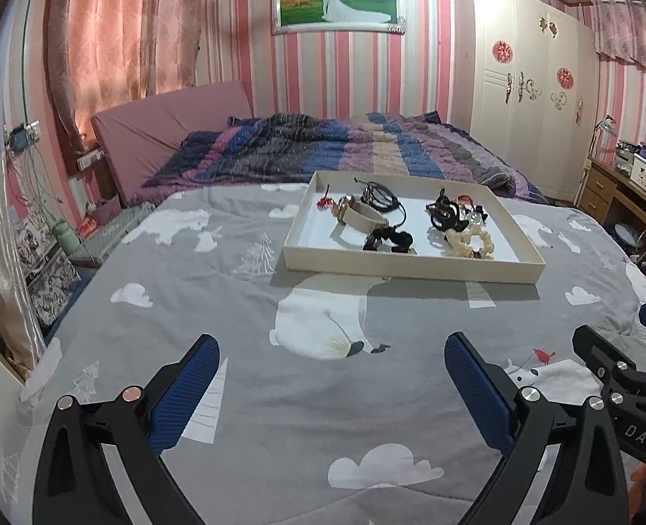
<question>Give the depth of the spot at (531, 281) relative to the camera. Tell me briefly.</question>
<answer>282 millimeters.</answer>
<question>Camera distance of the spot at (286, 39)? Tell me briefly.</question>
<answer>It's about 2144 millimeters away.</answer>
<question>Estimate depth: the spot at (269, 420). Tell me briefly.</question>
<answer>I'd estimate 182 millimeters.</answer>
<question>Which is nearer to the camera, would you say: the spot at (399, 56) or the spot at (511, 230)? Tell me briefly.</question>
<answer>Pretty sure it's the spot at (511, 230).</answer>
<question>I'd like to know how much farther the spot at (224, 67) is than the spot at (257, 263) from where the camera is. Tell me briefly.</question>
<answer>Something like 1854 millimeters.</answer>
